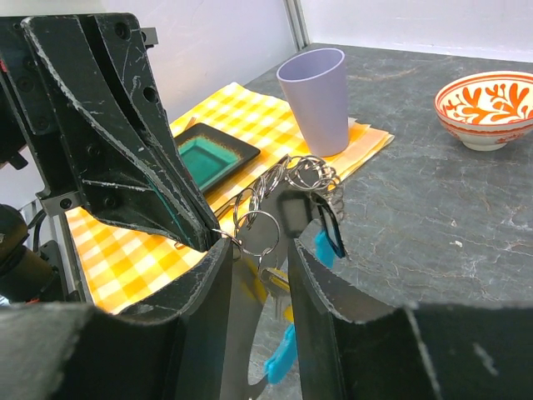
How much reach is still needed along the approach axis to get level with the bowl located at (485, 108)? I need it in cm. No need to be exact.
27
lateral delta fingertips to the bowl
I need it in cm. No need to be exact.
right: 28
